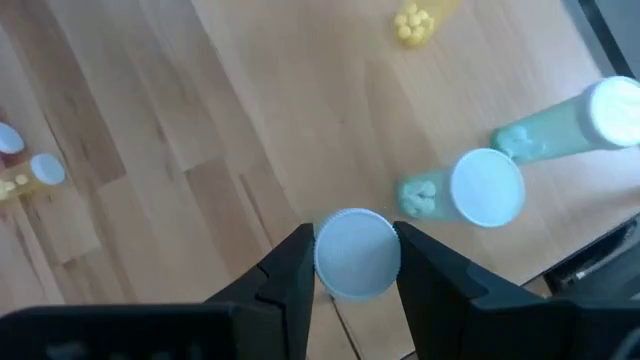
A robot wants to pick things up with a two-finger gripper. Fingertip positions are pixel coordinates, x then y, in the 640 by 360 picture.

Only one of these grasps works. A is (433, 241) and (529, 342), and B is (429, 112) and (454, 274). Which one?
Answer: B

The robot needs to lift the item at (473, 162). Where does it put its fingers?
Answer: [[437, 134], [451, 251]]

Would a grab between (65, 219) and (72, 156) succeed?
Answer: No

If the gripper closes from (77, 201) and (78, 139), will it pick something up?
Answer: No

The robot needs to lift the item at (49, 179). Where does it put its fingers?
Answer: [[53, 202], [54, 139]]

